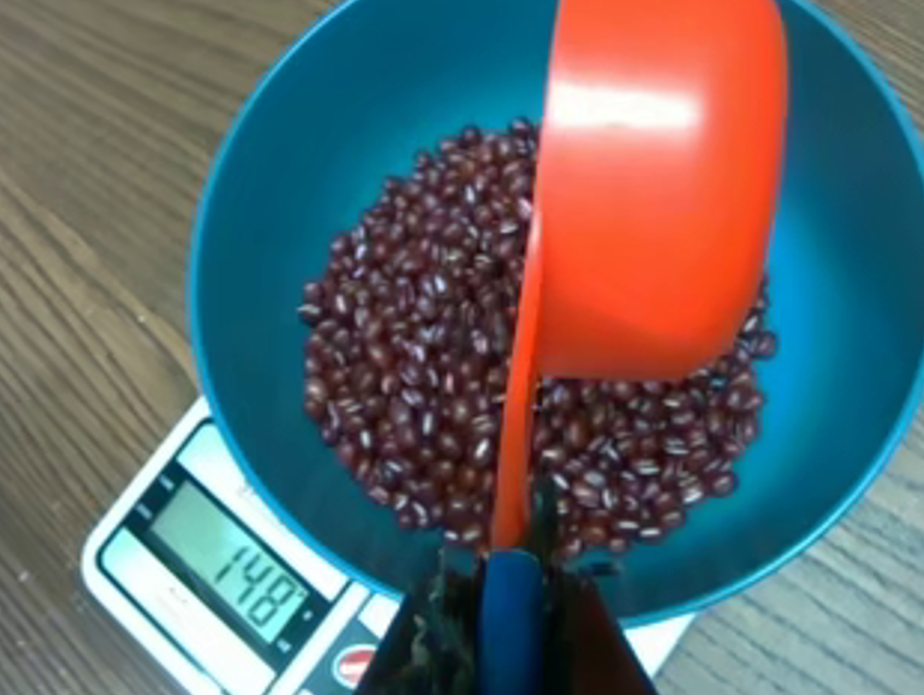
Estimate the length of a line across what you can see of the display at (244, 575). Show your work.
Real size ~ 5.0 cm
Opposite edges: (168, 503), (287, 616)
Size in pixels = sqrt((287 - 168)**2 + (616 - 503)**2) = 164 px
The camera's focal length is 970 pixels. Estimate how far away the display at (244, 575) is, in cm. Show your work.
Distance = focal length * real size / size in pixels = 970 * 5.0 / 164 = 29.6 cm
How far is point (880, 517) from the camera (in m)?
0.287
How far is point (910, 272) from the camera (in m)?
0.213
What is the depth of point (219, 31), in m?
0.375
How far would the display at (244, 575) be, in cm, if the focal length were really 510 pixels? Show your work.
Distance = focal length * real size / size in pixels = 510 * 5.0 / 164 = 15.5 cm
